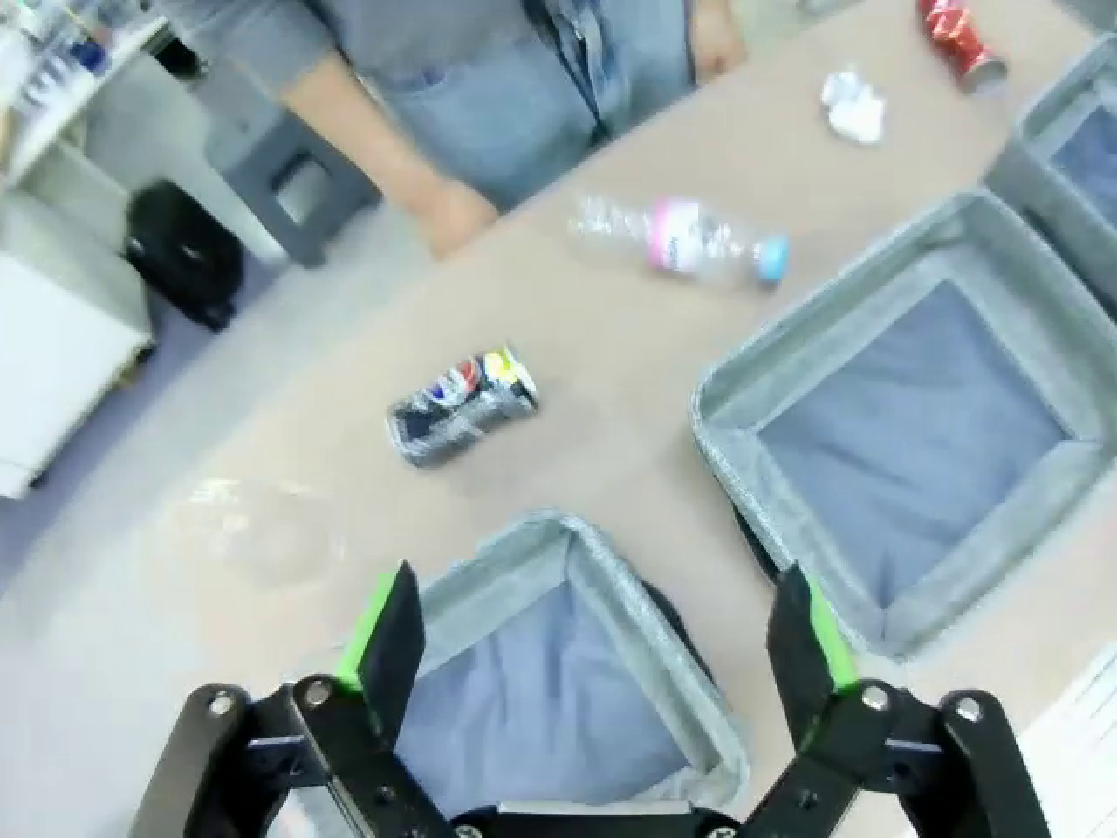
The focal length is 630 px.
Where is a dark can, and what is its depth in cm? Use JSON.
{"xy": [486, 391], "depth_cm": 48.8}
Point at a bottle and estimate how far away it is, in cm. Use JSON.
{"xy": [676, 236], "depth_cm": 52.8}
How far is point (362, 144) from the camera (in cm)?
54.3
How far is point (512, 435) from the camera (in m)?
0.511
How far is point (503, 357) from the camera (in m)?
0.498
